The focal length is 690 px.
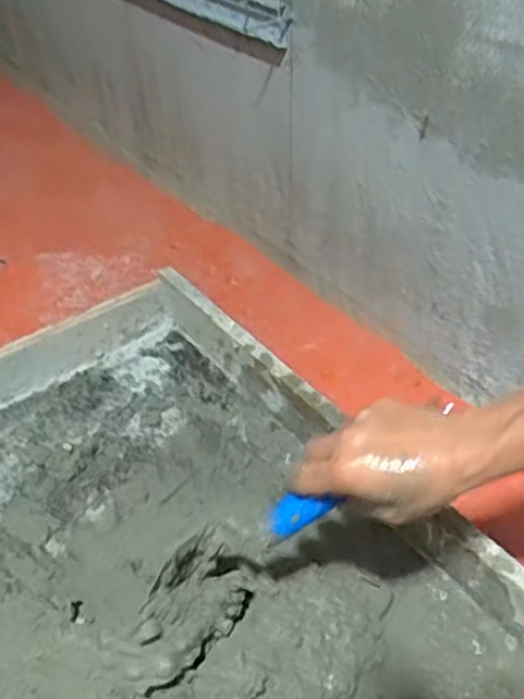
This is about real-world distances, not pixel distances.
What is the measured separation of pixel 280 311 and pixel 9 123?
911mm

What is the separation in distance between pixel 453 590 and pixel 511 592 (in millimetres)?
73

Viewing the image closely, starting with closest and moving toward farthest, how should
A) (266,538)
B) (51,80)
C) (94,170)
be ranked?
(266,538) → (94,170) → (51,80)

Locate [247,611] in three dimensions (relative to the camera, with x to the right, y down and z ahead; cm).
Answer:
(-1.3, 23.5, 60.8)

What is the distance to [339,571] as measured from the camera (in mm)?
665

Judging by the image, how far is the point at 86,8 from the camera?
1358mm

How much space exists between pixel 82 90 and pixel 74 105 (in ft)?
0.192

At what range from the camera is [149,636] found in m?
0.504

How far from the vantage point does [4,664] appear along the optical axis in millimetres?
557

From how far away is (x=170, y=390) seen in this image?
89.3 cm

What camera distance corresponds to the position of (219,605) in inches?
21.87

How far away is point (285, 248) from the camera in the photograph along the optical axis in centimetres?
110.1

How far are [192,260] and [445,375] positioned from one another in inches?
18.48

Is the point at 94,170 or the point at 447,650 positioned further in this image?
the point at 94,170

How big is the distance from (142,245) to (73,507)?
55.9cm

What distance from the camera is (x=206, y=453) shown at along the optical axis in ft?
2.645

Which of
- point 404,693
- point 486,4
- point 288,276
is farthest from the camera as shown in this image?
point 288,276

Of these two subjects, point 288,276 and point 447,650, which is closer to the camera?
point 447,650

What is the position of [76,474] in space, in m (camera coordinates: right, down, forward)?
(-0.211, 0.143, 0.786)

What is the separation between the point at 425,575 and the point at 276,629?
0.584ft

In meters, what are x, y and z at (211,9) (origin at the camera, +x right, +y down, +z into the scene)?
(-0.069, -0.471, 0.994)

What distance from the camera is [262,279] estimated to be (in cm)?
109.4
